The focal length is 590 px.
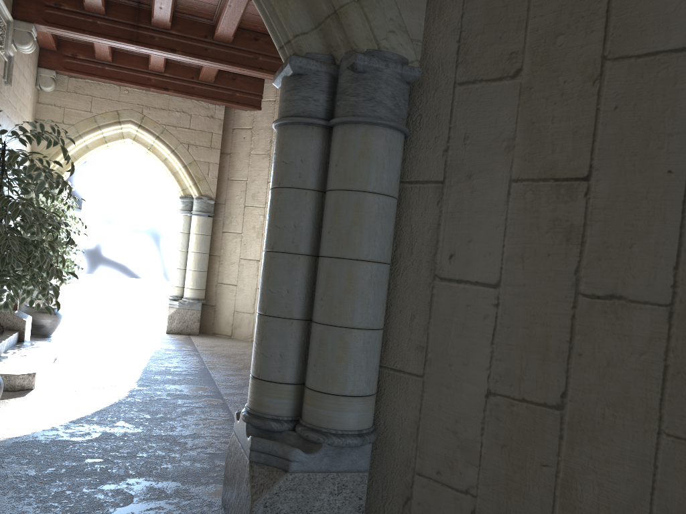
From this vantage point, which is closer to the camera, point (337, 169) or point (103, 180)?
point (337, 169)

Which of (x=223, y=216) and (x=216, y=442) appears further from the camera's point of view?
(x=223, y=216)

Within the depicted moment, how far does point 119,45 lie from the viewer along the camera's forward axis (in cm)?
567

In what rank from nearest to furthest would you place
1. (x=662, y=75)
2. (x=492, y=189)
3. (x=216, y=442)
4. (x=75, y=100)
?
(x=662, y=75), (x=492, y=189), (x=216, y=442), (x=75, y=100)

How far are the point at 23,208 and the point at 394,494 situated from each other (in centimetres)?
210

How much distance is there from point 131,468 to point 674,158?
2490 millimetres

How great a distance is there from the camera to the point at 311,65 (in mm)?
2069

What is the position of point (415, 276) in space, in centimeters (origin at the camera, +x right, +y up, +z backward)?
(26, 3, -211)

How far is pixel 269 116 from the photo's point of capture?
24.6 feet

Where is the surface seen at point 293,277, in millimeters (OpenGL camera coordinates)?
(-177, 26, -2107)

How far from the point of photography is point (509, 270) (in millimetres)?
1870

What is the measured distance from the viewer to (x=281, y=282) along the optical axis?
2113 millimetres

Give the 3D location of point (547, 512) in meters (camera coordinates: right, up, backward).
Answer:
(0.60, -0.67, -1.74)

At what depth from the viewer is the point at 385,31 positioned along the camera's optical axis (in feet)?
6.63

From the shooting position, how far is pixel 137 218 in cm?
902

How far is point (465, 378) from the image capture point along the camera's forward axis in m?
1.96

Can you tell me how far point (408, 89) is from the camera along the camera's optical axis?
2075 mm

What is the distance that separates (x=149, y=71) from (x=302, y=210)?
589cm

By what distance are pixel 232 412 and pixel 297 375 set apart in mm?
1975

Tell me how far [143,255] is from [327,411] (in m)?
7.72

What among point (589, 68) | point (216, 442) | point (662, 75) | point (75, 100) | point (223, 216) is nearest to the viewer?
point (662, 75)

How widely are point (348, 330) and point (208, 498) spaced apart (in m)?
1.07

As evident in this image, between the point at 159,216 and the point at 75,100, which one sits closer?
the point at 75,100
